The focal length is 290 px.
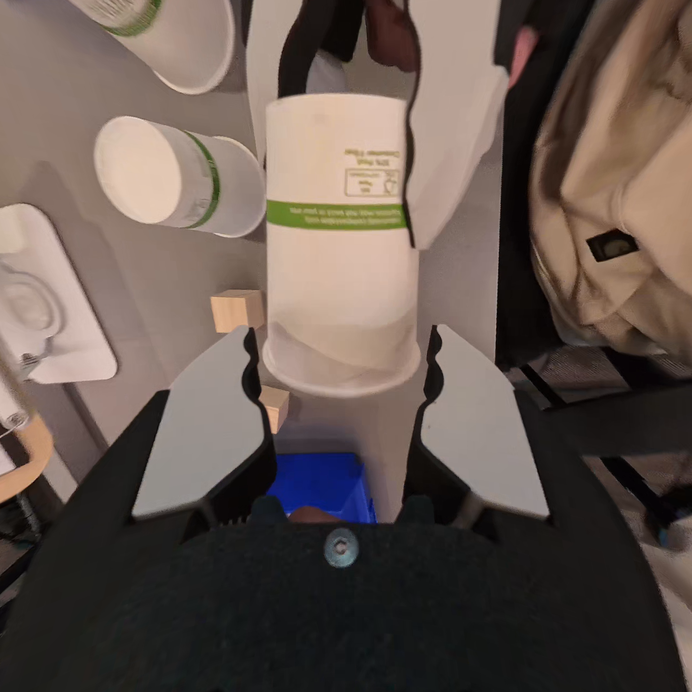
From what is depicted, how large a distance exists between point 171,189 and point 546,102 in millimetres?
402

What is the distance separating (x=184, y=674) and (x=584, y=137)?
0.421 m

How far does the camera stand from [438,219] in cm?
10.9

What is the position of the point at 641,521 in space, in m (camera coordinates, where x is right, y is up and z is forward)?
(1.275, -0.758, 1.253)

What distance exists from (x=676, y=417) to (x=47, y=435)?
700 mm

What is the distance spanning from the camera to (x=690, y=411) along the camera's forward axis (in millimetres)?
335

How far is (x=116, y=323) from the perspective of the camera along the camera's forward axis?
37.7 cm

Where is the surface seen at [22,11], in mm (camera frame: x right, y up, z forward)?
(-293, 303, 263)

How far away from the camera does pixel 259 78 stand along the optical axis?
0.404 ft

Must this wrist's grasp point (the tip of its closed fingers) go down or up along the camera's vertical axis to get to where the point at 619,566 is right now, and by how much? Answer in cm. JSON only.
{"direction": "down", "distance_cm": 4.7}

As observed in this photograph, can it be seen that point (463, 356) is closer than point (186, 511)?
No

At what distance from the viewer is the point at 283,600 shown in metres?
0.043

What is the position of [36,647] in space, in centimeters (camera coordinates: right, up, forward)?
(-4.5, -4.4, 4.2)

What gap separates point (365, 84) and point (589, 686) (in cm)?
33.3

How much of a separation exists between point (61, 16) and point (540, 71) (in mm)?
471

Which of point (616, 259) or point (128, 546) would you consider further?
point (616, 259)

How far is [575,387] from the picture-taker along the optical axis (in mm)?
1065

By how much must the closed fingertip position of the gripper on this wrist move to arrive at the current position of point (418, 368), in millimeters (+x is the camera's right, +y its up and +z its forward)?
(85, -36, 189)

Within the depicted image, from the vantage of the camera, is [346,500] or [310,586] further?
[346,500]

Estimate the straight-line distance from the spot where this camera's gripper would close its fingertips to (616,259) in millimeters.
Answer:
359

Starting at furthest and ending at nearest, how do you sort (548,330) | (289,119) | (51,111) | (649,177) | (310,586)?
(548,330), (51,111), (649,177), (289,119), (310,586)

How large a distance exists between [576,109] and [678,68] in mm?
73

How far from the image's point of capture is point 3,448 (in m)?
0.278

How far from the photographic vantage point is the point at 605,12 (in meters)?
0.273

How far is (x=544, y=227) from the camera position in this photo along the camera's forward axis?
13.41 inches

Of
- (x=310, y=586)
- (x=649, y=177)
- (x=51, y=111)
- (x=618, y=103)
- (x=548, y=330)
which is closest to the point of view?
(x=310, y=586)

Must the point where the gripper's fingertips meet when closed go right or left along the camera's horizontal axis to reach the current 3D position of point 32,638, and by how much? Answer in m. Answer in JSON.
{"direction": "left", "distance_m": 0.045}
